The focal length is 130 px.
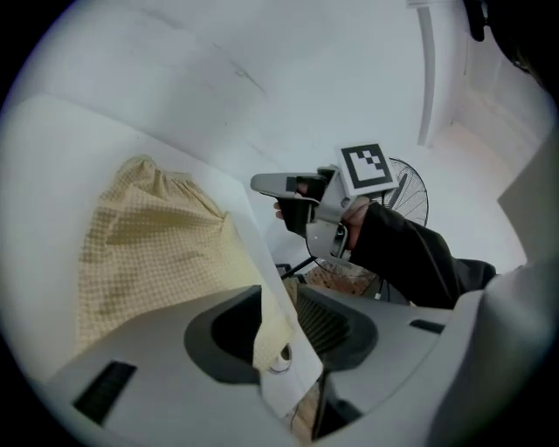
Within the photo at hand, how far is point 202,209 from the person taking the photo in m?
0.231

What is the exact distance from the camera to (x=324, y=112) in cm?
41.4

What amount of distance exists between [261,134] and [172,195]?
362 mm

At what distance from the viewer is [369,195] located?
0.137 metres

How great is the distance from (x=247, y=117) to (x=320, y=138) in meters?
0.322

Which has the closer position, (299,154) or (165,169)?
(165,169)

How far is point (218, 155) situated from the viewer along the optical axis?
1.302 feet

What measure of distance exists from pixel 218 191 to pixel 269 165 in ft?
0.852

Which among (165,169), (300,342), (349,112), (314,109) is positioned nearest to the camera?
(300,342)

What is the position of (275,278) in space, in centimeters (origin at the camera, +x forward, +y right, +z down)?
(29.3, -1.2, 12.9)

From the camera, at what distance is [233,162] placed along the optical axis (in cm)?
44.1

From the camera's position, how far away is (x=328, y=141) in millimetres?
535

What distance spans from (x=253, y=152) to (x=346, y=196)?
0.424 m

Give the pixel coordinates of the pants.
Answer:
[148,244]

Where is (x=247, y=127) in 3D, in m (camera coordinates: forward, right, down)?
(0.367, -0.107, -0.313)

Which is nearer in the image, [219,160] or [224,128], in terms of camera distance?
[224,128]

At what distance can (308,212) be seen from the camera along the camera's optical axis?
18.1cm

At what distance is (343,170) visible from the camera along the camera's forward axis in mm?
132
